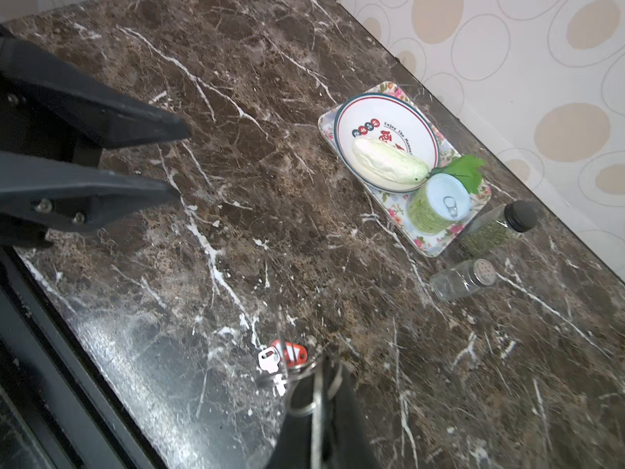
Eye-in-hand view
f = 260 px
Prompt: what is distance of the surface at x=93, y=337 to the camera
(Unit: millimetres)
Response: The surface at x=93, y=337 sits about 307 millimetres away.

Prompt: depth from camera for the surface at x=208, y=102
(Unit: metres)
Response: Somewhere near 0.440 metres.

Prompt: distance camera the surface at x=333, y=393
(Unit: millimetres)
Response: It's roughly 75 millimetres from the lens.

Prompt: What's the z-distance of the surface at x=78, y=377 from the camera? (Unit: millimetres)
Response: The depth is 293 millimetres.

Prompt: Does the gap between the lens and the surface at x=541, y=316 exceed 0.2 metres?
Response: Yes.

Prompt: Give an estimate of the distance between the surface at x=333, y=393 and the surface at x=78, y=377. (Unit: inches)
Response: Around 13.8 inches, point to point.

